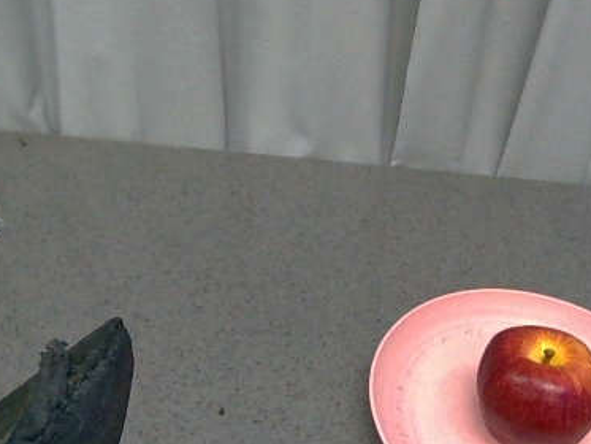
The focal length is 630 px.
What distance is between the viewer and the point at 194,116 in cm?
77.4

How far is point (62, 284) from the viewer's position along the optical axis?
567 mm

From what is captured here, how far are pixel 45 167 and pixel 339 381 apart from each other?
1.495 feet

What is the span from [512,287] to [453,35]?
10.77 inches

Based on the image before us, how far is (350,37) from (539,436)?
0.462 metres

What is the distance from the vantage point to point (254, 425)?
438mm

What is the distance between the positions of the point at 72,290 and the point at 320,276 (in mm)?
218

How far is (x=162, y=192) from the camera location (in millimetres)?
699

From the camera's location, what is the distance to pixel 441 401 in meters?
0.450

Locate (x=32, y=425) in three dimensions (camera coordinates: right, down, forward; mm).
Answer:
(-30, 24, 75)

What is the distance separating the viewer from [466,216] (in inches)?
26.41

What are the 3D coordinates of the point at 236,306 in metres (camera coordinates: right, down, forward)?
(-0.049, 0.072, 0.544)

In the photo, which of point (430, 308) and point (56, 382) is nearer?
point (56, 382)

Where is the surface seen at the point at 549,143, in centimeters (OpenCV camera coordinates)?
(29.2, -9.0, 71.1)

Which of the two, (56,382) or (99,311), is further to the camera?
(99,311)

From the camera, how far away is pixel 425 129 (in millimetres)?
724

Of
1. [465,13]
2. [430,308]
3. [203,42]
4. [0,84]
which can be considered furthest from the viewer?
[0,84]

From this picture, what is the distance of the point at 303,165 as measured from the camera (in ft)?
2.487

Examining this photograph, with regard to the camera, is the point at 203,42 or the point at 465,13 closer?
the point at 465,13

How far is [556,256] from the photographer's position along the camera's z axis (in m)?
0.614

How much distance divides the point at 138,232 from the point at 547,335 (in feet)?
1.306

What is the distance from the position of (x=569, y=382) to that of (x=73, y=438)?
1.168 feet

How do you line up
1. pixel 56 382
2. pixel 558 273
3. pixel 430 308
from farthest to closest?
1. pixel 558 273
2. pixel 430 308
3. pixel 56 382
